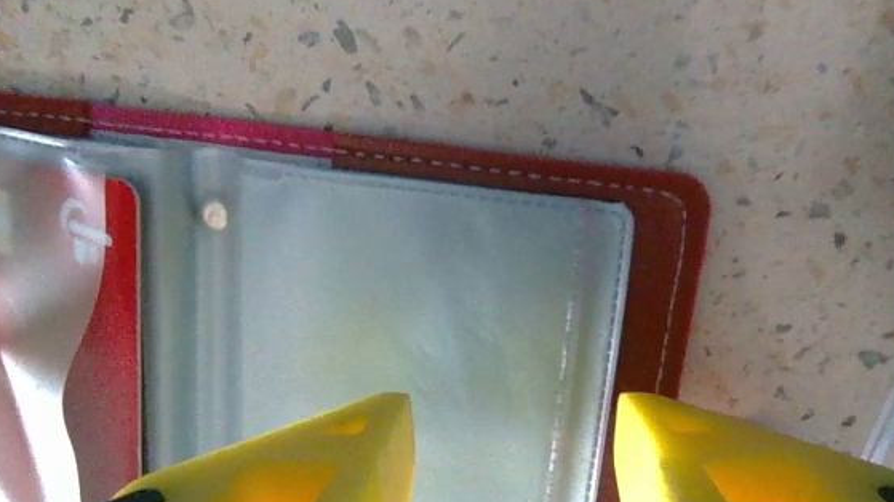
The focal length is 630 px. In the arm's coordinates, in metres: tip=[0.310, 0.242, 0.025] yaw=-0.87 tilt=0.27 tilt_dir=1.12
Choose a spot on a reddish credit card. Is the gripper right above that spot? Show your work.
Reddish credit card: at (103, 386)
Spot straight below the gripper: (523, 375)
Offset right in the image ≈ -0.074 m
Offset up in the image ≈ -0.002 m
Image right, in the arm's axes = (cos(yaw), sin(yaw)) = (cos(-0.87), sin(-0.87)) = (0.645, -0.764)
Image up, in the arm's axes = (-sin(yaw), cos(yaw)) = (0.764, 0.645)
Move = offset right · image right + offset up · image up = -0.074 · (0.645, -0.764) + (-0.002) · (0.764, 0.645) = (-0.049, 0.055) m
Target = tip + move = (0.310, 0.242) + (-0.049, 0.055) = (0.261, 0.297) m
Length of the move = √((-0.049)² + 0.055²) = 0.074 m
Lined up (within 0.02 m)? 0.074 ≥ 0.02, so no
